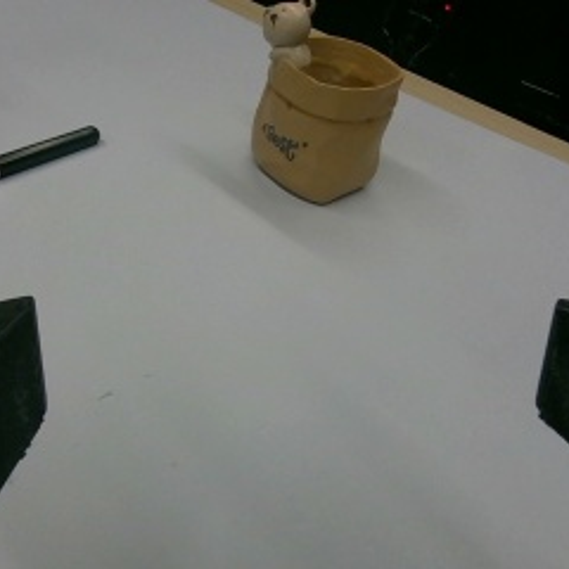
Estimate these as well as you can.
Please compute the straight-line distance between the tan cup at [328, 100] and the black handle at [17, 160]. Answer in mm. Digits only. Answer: 188
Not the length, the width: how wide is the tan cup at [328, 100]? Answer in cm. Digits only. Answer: 7.4
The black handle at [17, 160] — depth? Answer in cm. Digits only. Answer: 31.2
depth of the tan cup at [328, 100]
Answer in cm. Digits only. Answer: 27.6
